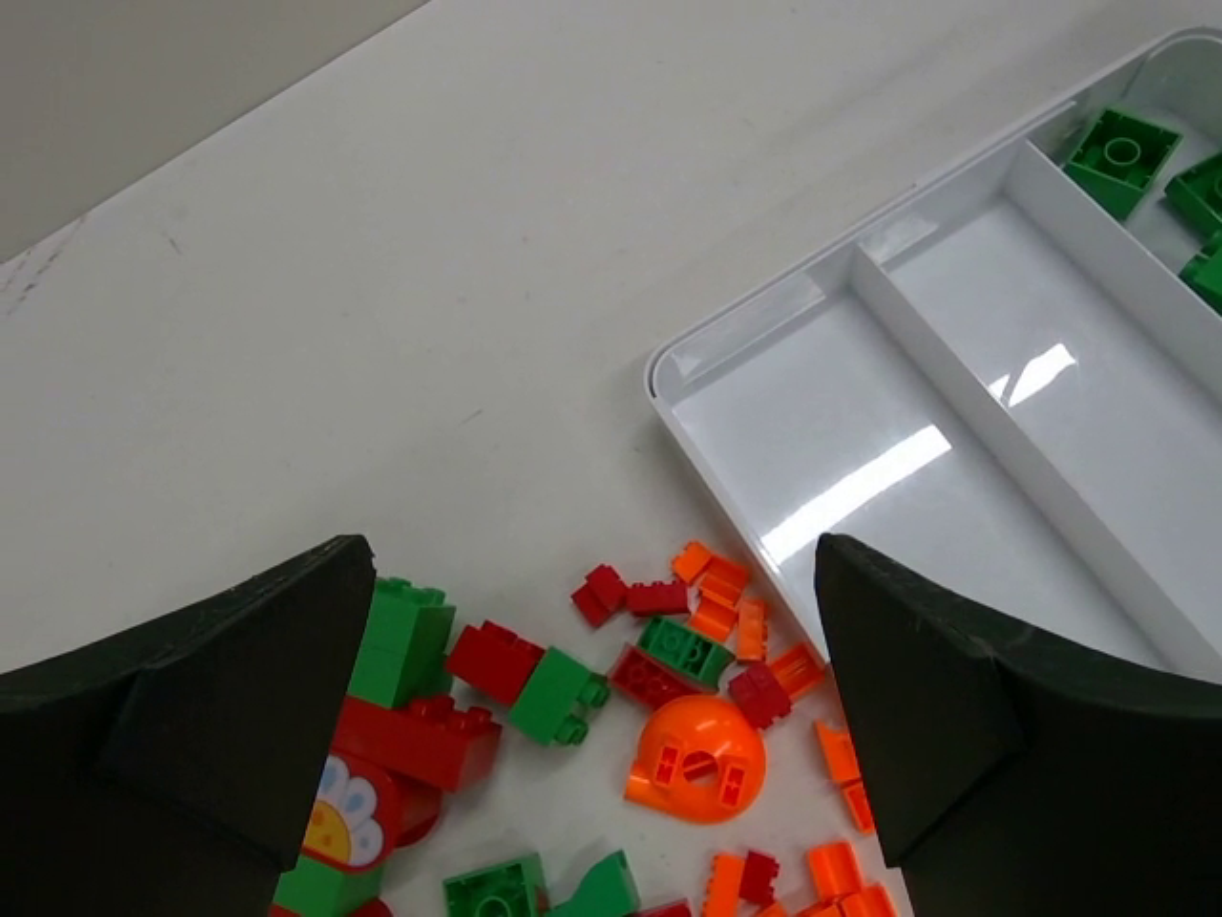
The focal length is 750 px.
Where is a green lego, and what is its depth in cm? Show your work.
Position in the image: (1117, 161)
Edge pixels: (1086, 136), (1151, 179)
Size in the image = √((1151 - 1086)² + (179 - 136)²) = 78 px
Real size ≈ 3.2 cm
Depth = focal length · real size / size in the image = 750 · 3.2 / 78 = 30.8 cm
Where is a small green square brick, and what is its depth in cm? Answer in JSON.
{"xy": [506, 889], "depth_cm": 26.3}
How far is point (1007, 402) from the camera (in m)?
0.299
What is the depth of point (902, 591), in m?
0.108
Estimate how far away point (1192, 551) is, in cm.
26.8
